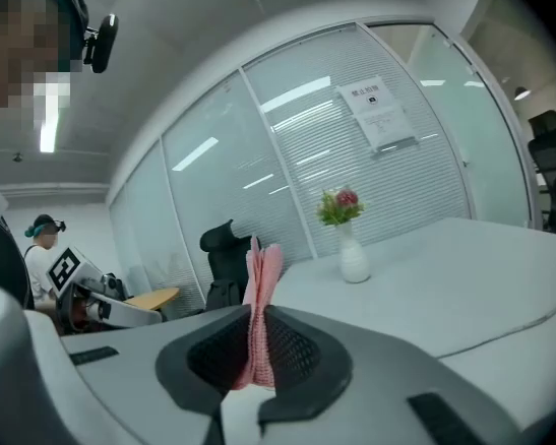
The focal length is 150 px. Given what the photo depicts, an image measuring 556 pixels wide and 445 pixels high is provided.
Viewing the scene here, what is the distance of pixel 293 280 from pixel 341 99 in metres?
1.153

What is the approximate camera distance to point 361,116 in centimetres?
81.3

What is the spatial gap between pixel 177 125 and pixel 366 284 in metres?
2.004

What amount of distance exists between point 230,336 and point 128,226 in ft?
9.368

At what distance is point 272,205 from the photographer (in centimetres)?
104.0

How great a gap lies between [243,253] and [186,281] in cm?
94.9

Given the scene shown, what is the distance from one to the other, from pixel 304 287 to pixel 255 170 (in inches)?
32.85

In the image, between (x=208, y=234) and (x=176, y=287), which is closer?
(x=208, y=234)

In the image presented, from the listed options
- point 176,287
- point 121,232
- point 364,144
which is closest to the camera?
point 364,144

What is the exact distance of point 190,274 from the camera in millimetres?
1349

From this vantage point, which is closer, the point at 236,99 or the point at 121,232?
the point at 236,99

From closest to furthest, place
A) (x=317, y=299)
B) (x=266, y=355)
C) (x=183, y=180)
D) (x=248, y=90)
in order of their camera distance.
1. (x=266, y=355)
2. (x=317, y=299)
3. (x=248, y=90)
4. (x=183, y=180)

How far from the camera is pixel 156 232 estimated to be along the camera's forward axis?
1493mm

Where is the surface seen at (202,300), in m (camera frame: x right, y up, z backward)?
(-0.754, -0.789, -1.326)

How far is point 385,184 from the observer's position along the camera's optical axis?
0.808 meters

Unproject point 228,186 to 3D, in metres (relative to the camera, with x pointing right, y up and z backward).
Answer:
(-0.383, 0.285, -1.138)

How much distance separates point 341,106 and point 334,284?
1053 mm

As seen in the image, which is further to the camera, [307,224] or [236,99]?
[236,99]

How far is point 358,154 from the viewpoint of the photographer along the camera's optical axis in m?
0.849

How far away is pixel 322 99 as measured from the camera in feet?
2.880

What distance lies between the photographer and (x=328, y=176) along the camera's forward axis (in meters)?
0.915

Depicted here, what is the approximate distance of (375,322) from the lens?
0.266 meters

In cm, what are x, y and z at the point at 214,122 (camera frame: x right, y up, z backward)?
(-52.3, 87.7, -113.8)
